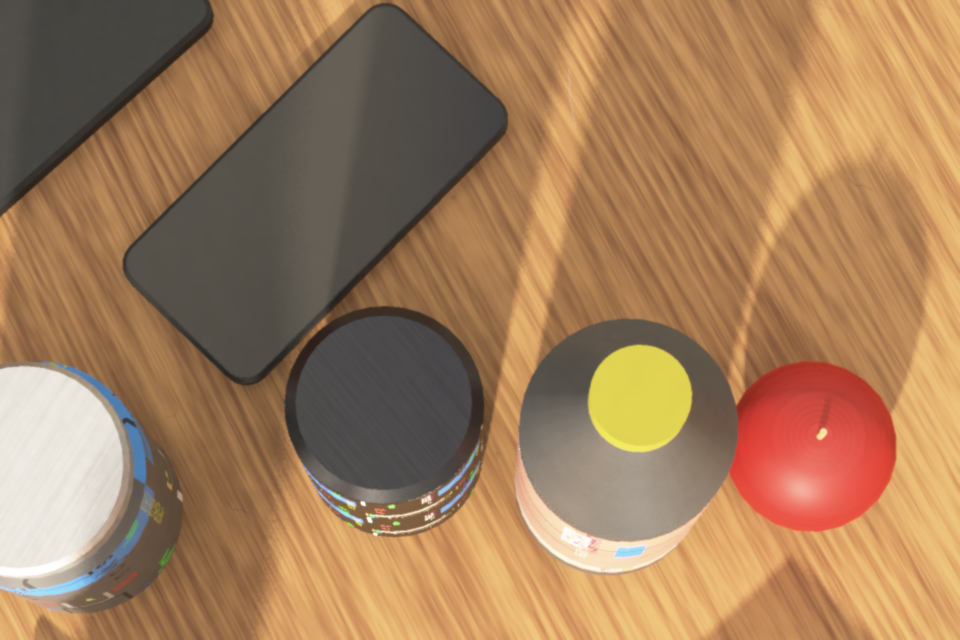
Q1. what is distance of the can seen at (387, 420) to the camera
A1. 90.8 cm.

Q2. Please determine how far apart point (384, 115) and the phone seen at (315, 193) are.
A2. 4.0 cm.

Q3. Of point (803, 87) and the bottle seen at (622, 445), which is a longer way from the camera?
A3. Point (803, 87).

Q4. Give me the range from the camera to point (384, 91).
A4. 104.4 cm.

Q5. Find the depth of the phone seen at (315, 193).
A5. 103.8 cm.

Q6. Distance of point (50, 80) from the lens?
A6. 104.1 cm.

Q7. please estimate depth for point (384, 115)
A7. 104.3 cm.

